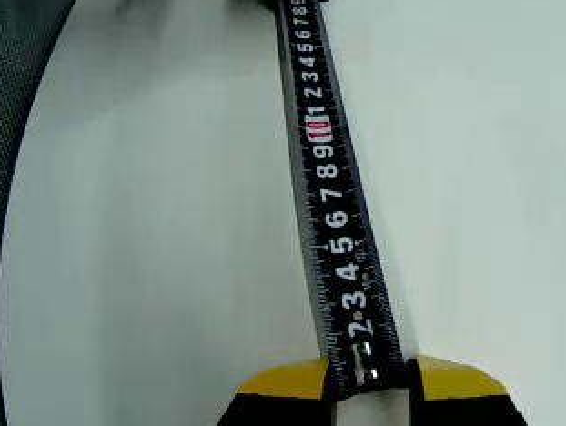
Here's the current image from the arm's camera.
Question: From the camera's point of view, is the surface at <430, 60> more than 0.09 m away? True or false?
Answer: True.

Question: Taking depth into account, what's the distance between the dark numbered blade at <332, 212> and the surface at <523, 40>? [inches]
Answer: About 5.6 in, straight-line.

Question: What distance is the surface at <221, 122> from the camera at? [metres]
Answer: I'd say 0.178 m.

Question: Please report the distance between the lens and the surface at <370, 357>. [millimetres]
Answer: It's 115 mm away.

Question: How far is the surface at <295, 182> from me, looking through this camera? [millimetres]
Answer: The camera is 153 mm from the surface at <295, 182>.

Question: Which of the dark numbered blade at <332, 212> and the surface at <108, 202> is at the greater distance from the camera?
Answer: The surface at <108, 202> is deeper.

